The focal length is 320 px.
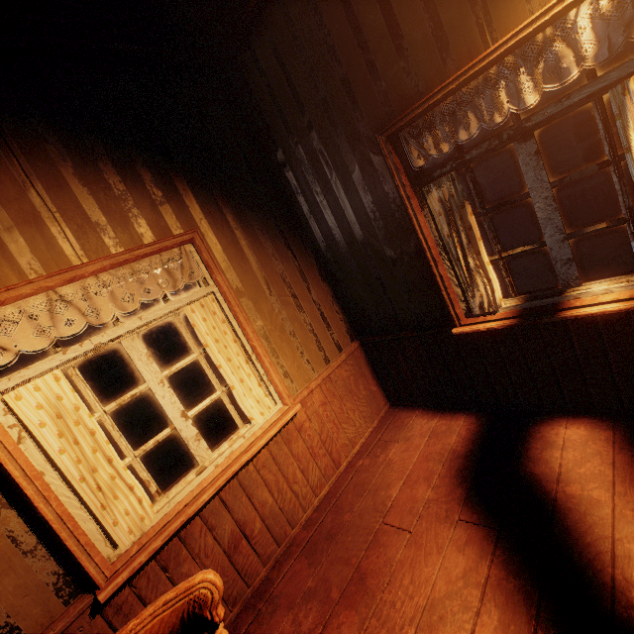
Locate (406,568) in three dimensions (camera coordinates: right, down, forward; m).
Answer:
(0.54, 1.51, 1.91)

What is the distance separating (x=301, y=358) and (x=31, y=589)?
2.10 m

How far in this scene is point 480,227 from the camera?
11266 millimetres

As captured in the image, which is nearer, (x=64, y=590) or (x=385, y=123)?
(x=64, y=590)

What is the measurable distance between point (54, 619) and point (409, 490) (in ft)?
7.18

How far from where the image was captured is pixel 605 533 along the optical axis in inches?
63.5

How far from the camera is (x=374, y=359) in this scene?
341 cm

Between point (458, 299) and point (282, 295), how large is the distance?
1490mm

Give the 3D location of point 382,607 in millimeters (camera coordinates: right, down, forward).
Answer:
(368, 1624, 1771)

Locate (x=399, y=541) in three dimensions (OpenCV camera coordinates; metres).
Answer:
(0.54, 1.47, 2.08)

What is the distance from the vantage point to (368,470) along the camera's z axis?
9.24 ft

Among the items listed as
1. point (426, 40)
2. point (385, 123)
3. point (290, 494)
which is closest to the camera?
point (426, 40)

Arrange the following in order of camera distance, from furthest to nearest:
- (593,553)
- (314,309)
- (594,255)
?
1. (594,255)
2. (314,309)
3. (593,553)

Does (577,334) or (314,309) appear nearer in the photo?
(577,334)

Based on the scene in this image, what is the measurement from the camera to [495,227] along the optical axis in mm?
10578

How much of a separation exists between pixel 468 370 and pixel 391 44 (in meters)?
2.50

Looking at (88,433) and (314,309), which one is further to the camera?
(314,309)

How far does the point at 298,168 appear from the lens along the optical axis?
296 cm

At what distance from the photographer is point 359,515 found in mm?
2412

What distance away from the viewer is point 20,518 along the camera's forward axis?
158 centimetres

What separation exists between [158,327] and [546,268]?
21.1 metres

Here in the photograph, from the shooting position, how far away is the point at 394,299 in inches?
116

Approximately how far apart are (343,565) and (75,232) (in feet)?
8.98
